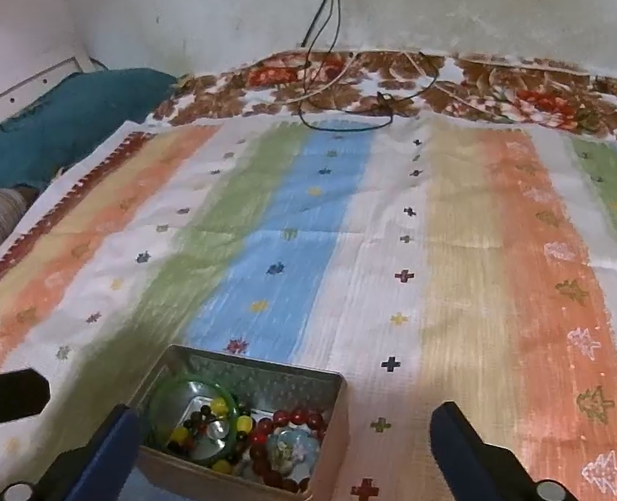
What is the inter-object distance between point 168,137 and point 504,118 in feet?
2.421

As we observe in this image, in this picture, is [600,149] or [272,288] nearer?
[272,288]

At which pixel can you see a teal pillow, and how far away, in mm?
[62,118], 834 mm

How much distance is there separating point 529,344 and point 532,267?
4.37 inches

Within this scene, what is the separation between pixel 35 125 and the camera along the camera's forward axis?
79.8cm

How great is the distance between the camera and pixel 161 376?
280 millimetres

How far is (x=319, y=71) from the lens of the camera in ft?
3.286

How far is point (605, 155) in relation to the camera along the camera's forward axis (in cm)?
60.6

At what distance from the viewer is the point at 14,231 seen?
0.649 metres

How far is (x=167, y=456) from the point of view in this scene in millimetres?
211

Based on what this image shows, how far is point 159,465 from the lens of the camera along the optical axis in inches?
8.61

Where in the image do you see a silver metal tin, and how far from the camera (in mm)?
(333, 438), 229 mm

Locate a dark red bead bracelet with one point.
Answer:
(295, 417)

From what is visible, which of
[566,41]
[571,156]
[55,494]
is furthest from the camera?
[566,41]

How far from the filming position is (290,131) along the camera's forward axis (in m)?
0.776

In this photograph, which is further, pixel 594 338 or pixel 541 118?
pixel 541 118

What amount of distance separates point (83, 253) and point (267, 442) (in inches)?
16.78

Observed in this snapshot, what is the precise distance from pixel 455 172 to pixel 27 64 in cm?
126.6

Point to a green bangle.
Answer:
(195, 392)

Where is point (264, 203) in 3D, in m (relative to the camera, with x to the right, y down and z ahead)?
(-0.062, -0.067, 0.572)

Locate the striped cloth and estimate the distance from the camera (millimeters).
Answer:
[458,284], 392 millimeters

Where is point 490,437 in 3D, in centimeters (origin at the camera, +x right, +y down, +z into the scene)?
(13.9, 13.5, 25.8)
